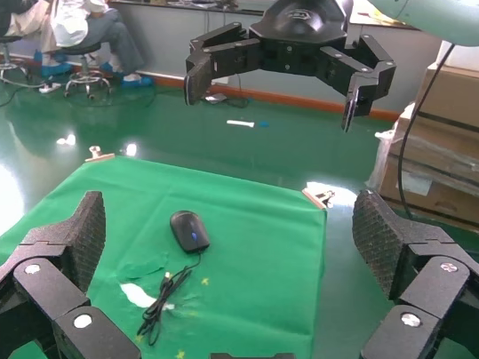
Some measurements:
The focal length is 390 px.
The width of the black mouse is 0.058 m.
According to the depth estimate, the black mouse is 0.722 m from the camera.
